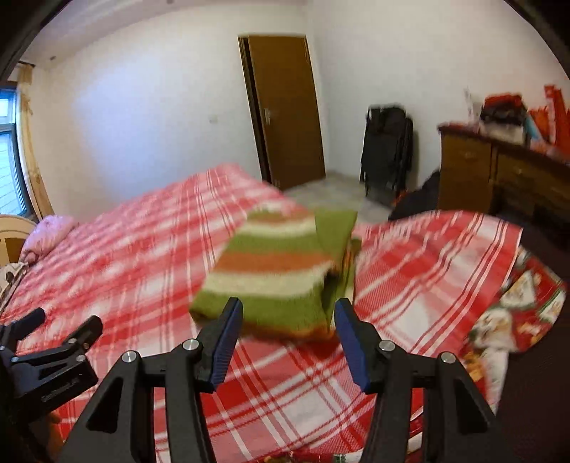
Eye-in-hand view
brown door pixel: (285, 114)
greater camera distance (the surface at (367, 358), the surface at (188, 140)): The surface at (188, 140)
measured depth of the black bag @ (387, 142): 159cm
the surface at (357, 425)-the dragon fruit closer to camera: Not visible
